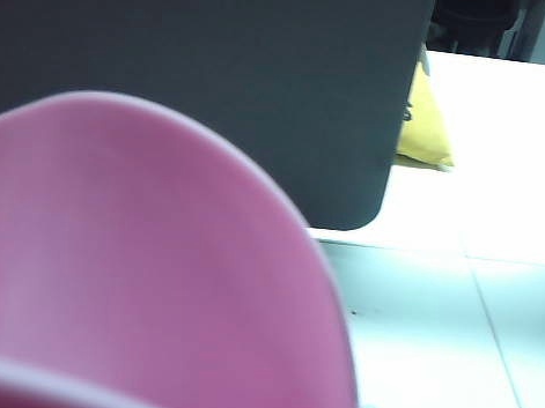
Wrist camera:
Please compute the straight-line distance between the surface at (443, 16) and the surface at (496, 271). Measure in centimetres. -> 267.1 centimetres
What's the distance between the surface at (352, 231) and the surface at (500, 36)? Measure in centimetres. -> 284.9 centimetres
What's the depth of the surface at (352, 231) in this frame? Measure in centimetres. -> 54.8 centimetres
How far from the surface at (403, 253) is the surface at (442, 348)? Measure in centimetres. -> 12.5 centimetres
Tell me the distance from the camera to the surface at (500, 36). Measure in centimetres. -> 293.8 centimetres
